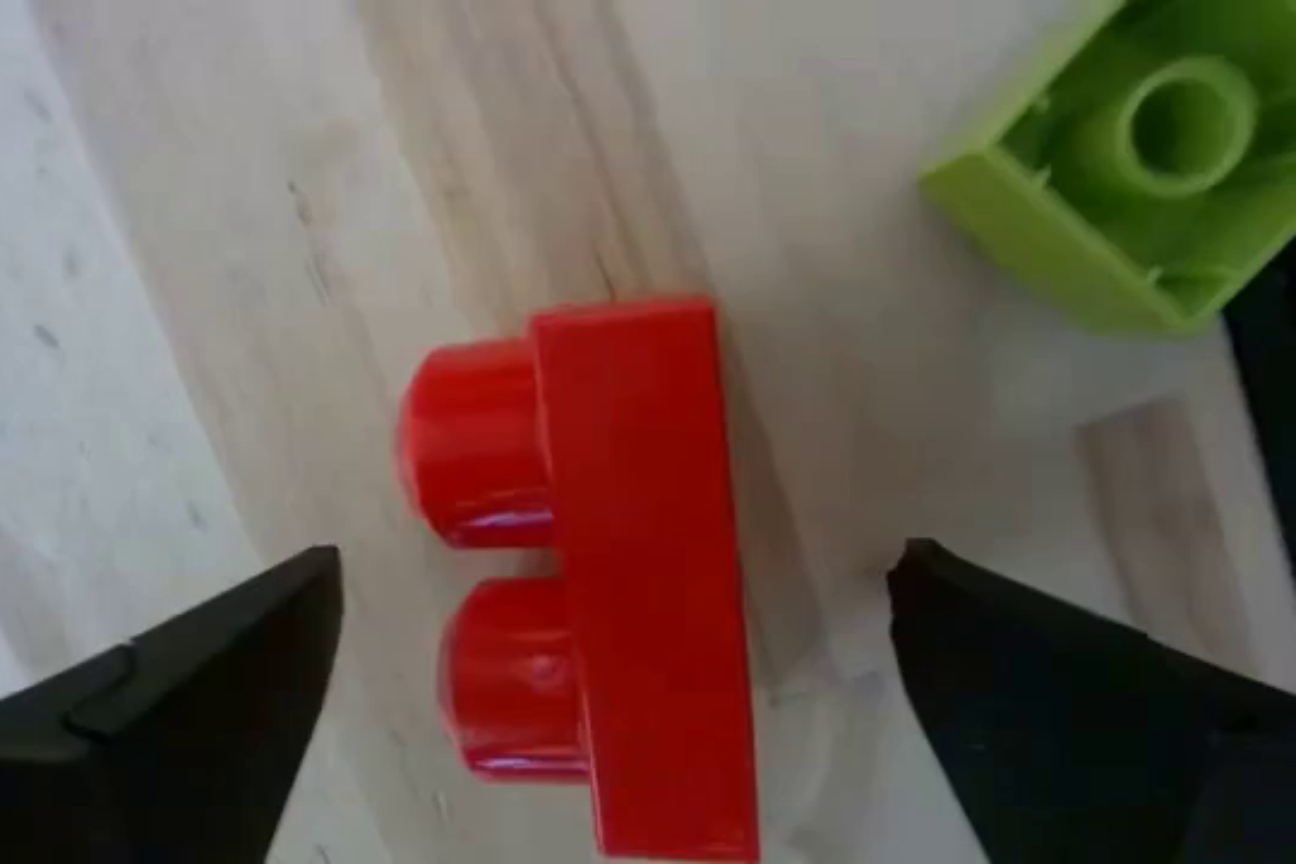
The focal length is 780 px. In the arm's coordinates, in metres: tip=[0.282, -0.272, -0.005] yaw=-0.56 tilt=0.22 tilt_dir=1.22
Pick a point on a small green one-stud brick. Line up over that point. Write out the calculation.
Small green one-stud brick: at (1117, 181)
Spot straight below the gripper: (611, 574)
Offset right in the image ~ 0.055 m
Offset up in the image ~ 0.051 m
Image right, in the arm's axes = (cos(yaw), sin(yaw)) = (cos(-0.56), sin(-0.56)) = (0.847, -0.531)
Image up, in the arm's axes = (-sin(yaw), cos(yaw)) = (0.531, 0.847)
Move = offset right * image right + offset up * image up = 0.055 * (0.847, -0.531) + 0.051 * (0.531, 0.847) = (0.074, 0.014) m
Goal = tip + move = (0.282, -0.272) + (0.074, 0.014) = (0.356, -0.258) m
Length of the move = sqrt(0.074**2 + 0.014**2) = 0.075 m
Already lined up (within 0.02 m)? 0.075 >= 0.02, so no
